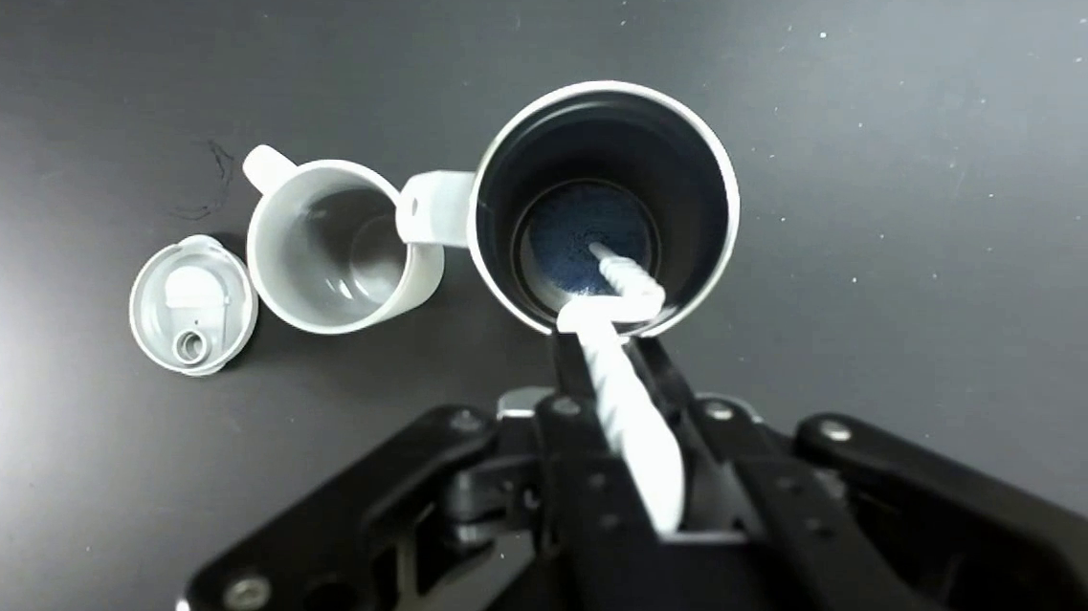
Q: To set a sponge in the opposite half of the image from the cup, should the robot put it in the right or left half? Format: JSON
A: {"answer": "right"}
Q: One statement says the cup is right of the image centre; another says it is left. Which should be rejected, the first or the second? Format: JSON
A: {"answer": "the first"}
